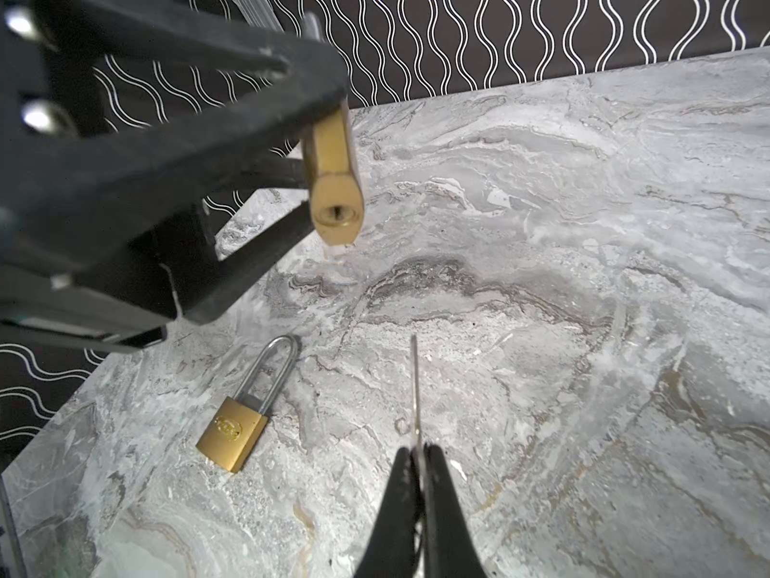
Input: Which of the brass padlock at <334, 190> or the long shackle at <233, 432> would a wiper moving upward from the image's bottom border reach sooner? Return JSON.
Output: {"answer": "the long shackle"}
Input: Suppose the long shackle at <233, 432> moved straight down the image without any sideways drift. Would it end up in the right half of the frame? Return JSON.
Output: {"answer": "no"}
